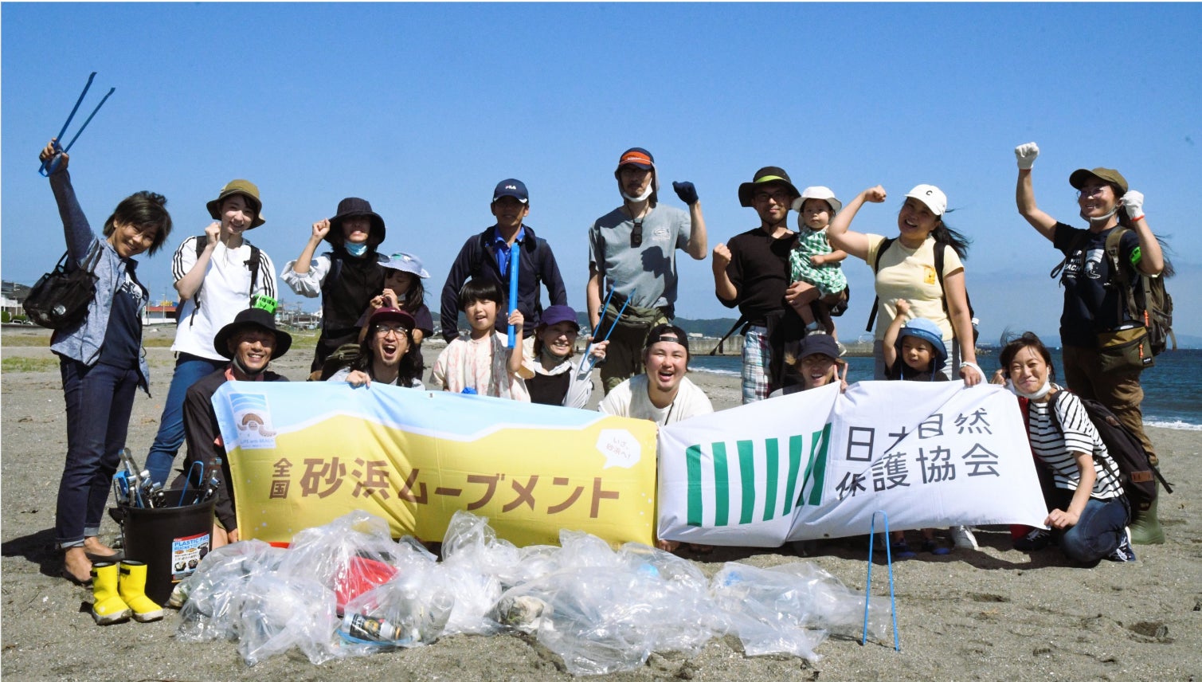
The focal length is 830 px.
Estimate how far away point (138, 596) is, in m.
3.932
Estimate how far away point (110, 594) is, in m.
3.896
